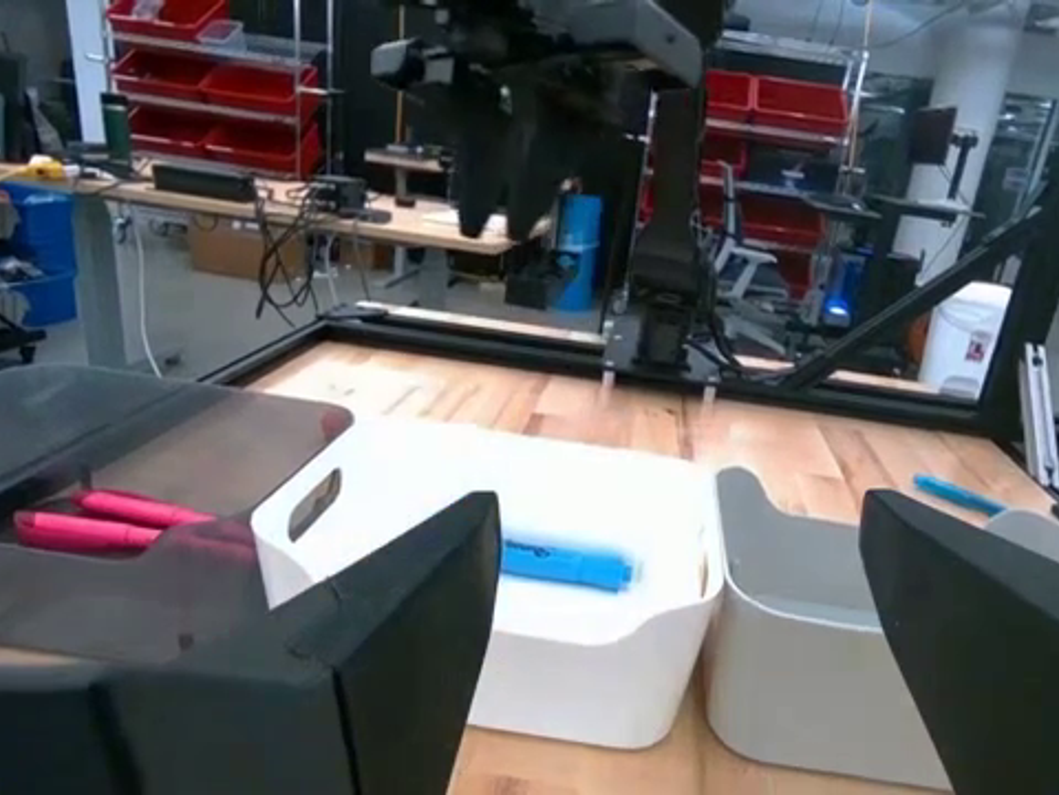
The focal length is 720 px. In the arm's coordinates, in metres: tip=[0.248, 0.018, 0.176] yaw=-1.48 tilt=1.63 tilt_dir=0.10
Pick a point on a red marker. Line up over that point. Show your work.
Red marker: at (124, 506)
Going straight down, the gripper lands: below the picture
Gap right in the picture: about -0.268 m
Gap up in the picture: about 0.261 m
Picture right, in the arm's axes = (cos(yaw), sin(yaw)) = (cos(-1.48), sin(-1.48)) = (0.091, -0.996)
Picture up, in the arm's axes = (-sin(yaw), cos(yaw)) = (0.996, 0.091)
Move = gap right * picture right + gap up * picture up = -0.268 * (0.091, -0.996) + 0.261 * (0.996, 0.091) = (0.236, 0.291) m
New position = tip + move = (0.248, 0.018) + (0.236, 0.291) = (0.484, 0.309) m
Distance to move = sqrt(0.236^2 + 0.291^2) = 0.375 m
Lined up to begin with (within 0.02 m)? 0.375 >= 0.02, so no
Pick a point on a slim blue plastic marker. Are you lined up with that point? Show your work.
Slim blue plastic marker: at (537, 562)
Going straight down, the gripper lands: below the picture
Gap right in the picture: about -0.036 m
Gap up in the picture: about 0.259 m
Picture right, in the arm's axes = (cos(yaw), sin(yaw)) = (cos(-1.48), sin(-1.48)) = (0.091, -0.996)
Picture up, in the arm's axes = (-sin(yaw), cos(yaw)) = (0.996, 0.091)
Move = gap right * picture right + gap up * picture up = -0.036 * (0.091, -0.996) + 0.259 * (0.996, 0.091) = (0.255, 0.059) m
New position = tip + move = (0.248, 0.018) + (0.255, 0.059) = (0.503, 0.077) m
Distance to move = sqrt(0.255^2 + 0.059^2) = 0.262 m
Lined up (within 0.02 m)? 0.262 >= 0.02, so no
